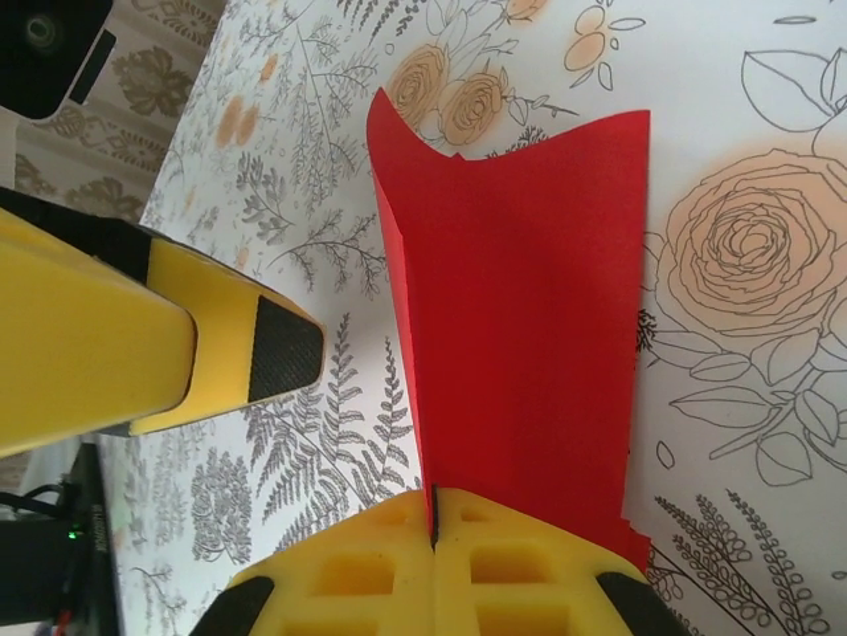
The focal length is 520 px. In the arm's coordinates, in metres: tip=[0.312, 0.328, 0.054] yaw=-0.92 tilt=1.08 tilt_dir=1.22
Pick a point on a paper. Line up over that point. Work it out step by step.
Paper: pixel (515, 304)
Where the gripper would land: (529, 516)
Gap right in the picture ≈ 0.001 m
Gap up in the picture ≈ 0.049 m
Picture right, in the arm's axes = (cos(yaw), sin(yaw)) = (cos(-0.92), sin(-0.92)) = (0.606, -0.796)
Picture up, in the arm's axes = (-sin(yaw), cos(yaw)) = (0.796, 0.606)
Move = gap right × picture right + gap up × picture up = 0.001 × (0.606, -0.796) + 0.049 × (0.796, 0.606) = (0.040, 0.029) m
New position = tip + move = (0.312, 0.328) + (0.040, 0.029) = (0.352, 0.357) m
Distance to move = √(0.040² + 0.029²) = 0.049 m
Lined up to begin with (within 0.02 m)? 0.049 ≥ 0.02, so no
